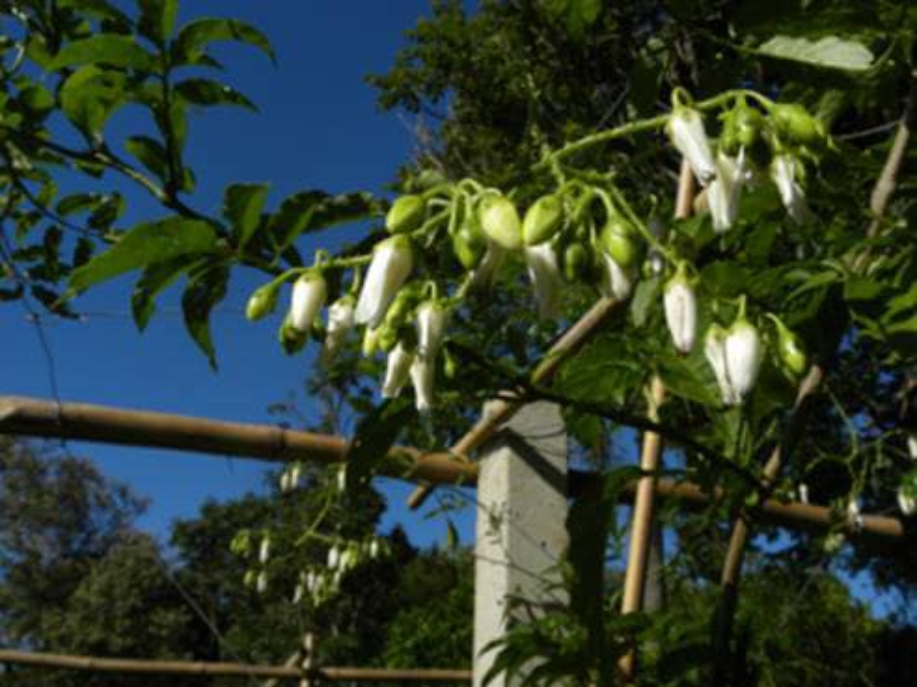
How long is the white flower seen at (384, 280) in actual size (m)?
Best guess, 0.038 meters.
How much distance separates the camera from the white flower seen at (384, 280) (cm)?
The depth is 53.0 centimeters.
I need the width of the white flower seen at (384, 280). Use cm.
Around 1.5 centimeters, I'd say.
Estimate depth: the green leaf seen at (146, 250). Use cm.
The green leaf seen at (146, 250) sits about 52.2 centimeters away.
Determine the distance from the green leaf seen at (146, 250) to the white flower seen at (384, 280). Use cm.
They're about 9.5 centimeters apart.
